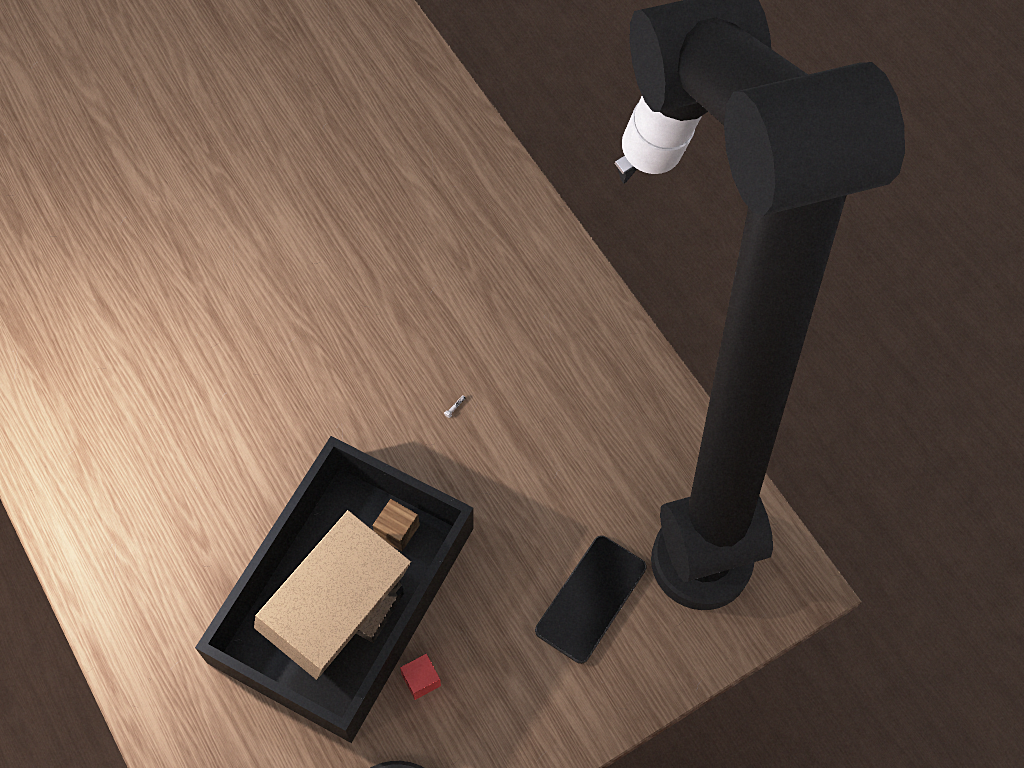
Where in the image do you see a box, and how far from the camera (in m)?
(331,594), 1.474 m

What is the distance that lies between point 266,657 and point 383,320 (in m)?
0.48

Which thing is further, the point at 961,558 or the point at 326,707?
the point at 961,558

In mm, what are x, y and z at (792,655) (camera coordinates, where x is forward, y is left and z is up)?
(2402, -515, -499)

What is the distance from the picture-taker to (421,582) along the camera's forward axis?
153.6cm

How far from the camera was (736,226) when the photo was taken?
9.202 ft

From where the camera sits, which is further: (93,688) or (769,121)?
(93,688)

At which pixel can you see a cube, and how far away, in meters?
(420, 676), 1.528 meters

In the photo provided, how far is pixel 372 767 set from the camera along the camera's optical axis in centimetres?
150.2

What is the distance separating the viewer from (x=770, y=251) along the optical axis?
105.1cm

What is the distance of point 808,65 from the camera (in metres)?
3.00

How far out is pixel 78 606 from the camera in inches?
62.64

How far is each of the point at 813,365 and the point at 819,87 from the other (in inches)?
69.52

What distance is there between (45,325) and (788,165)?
1.16m

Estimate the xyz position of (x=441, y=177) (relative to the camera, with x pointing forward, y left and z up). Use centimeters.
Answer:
(187.5, 10.1, 29.6)

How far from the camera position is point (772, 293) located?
1.09 meters

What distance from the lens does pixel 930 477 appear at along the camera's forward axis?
2562 millimetres

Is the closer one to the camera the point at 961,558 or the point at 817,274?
the point at 817,274

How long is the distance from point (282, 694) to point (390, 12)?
1063 millimetres
